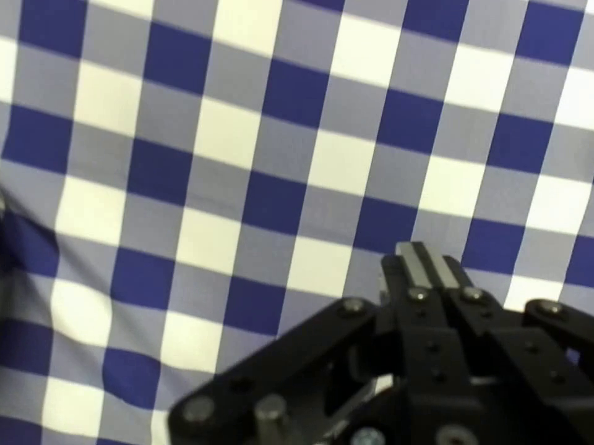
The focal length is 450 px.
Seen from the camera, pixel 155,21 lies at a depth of 13 inches.
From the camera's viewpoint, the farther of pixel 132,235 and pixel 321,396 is pixel 132,235.
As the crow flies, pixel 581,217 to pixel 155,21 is 14 inches.
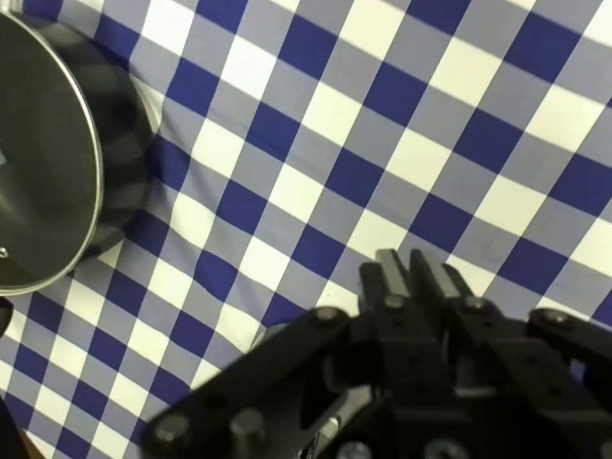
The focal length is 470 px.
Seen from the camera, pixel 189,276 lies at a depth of 20 inches.
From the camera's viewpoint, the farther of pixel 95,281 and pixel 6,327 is pixel 95,281.
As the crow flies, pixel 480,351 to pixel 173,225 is 17 inches.
